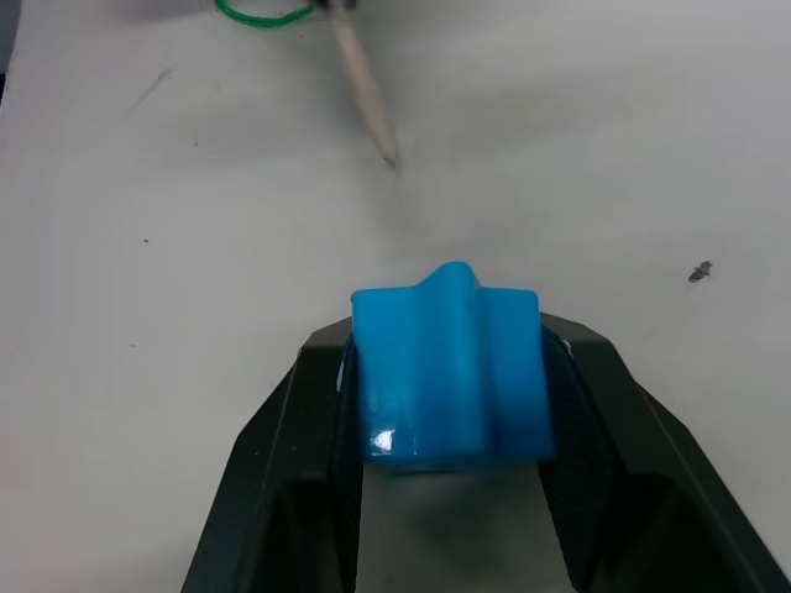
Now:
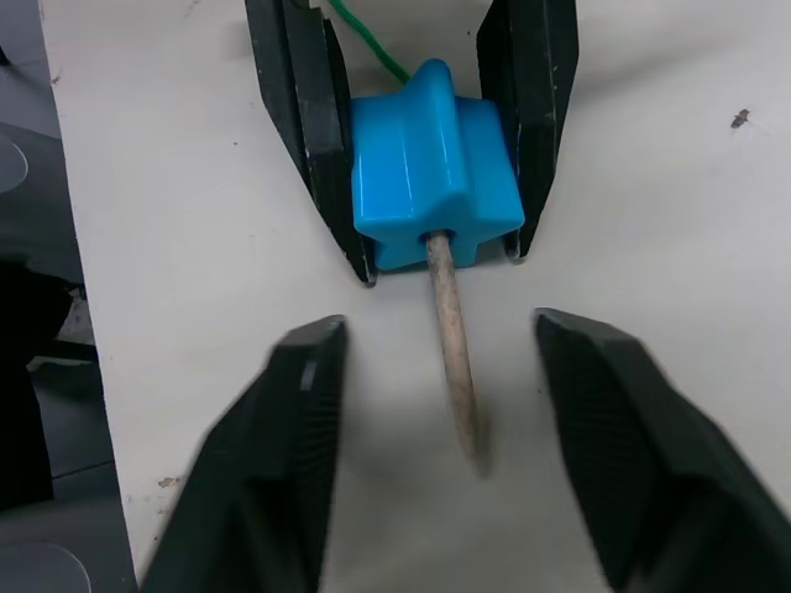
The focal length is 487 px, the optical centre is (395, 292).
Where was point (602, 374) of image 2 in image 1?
on the gripper
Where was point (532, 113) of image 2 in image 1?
moved
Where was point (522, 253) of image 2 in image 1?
moved
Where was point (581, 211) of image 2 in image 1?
hidden
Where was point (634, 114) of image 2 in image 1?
[584, 249]
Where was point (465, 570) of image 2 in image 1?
out of view
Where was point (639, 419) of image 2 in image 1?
on the gripper
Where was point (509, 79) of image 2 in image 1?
moved
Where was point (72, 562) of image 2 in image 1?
out of view
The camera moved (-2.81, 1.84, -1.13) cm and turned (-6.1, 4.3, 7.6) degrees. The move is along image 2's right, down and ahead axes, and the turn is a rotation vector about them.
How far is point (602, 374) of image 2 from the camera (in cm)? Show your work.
In image 1: it moves with the camera, so can't triangulate
Depth ≈ 7.4 cm
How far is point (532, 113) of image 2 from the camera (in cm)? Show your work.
In image 1: it moved, so can't triangulate
Depth ≈ 9.0 cm
